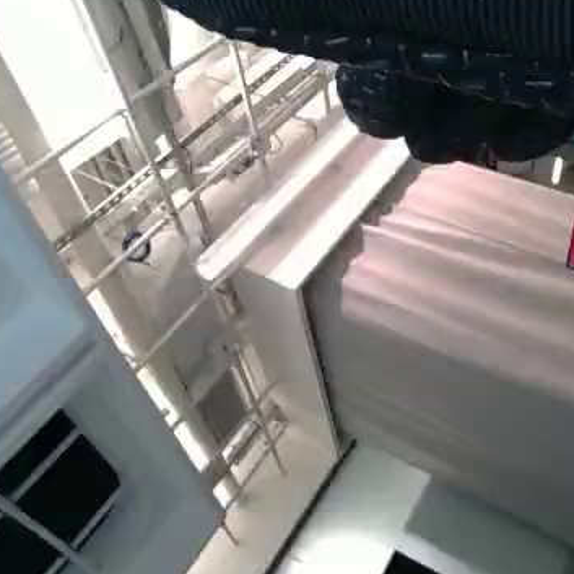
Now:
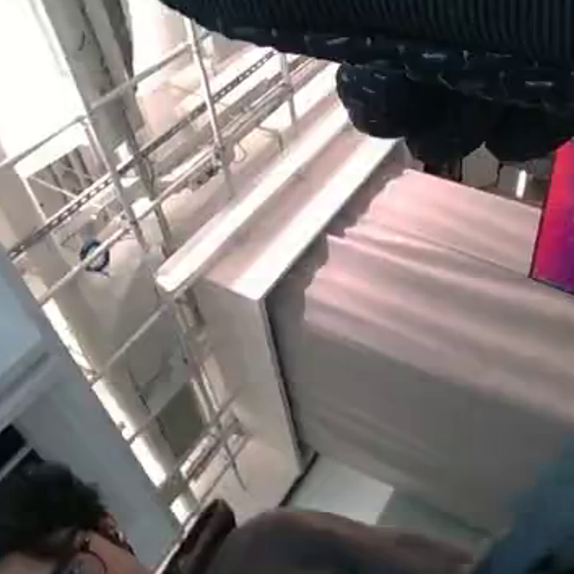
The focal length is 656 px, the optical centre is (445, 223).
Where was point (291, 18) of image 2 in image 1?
on the gripper
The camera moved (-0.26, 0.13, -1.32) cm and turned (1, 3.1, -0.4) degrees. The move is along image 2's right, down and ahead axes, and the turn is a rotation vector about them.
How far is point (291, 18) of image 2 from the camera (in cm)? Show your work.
In image 1: it moves with the camera, so can't triangulate
Depth by eye ≈ 8.1 cm
